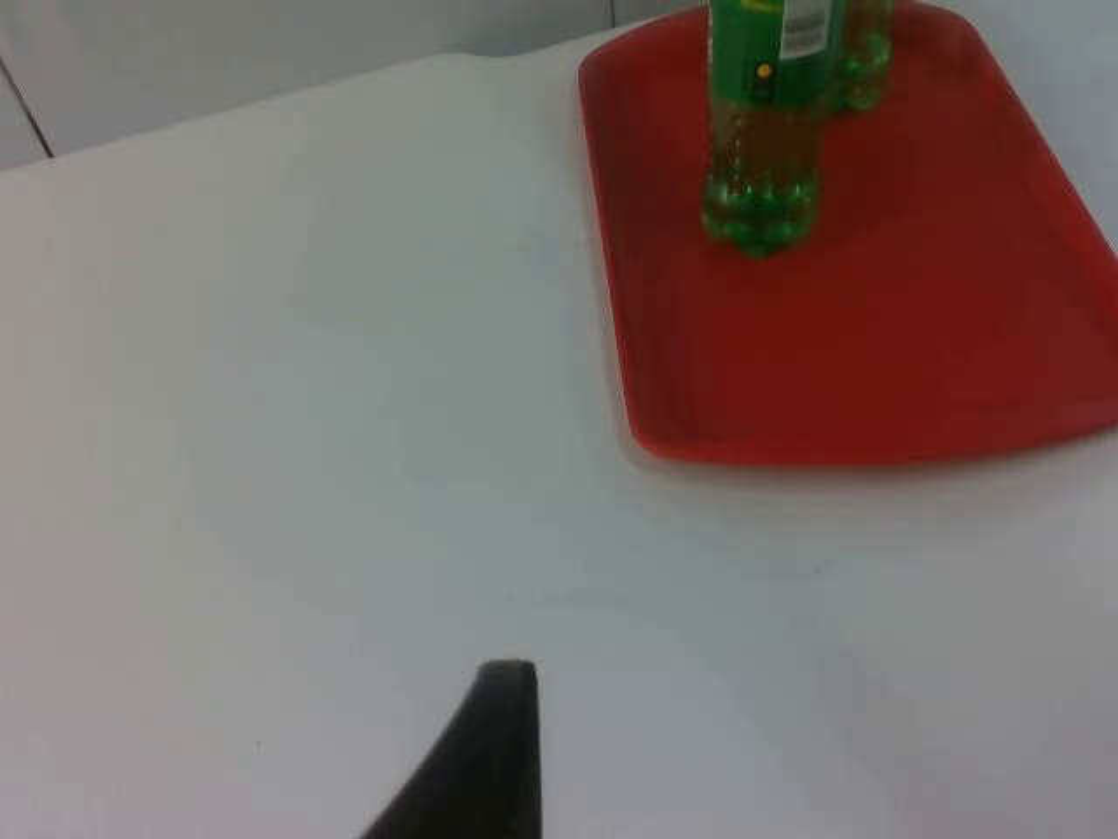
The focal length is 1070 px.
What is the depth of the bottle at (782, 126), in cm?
53.0
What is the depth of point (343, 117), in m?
0.697
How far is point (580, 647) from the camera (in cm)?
44.0
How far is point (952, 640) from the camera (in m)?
0.432
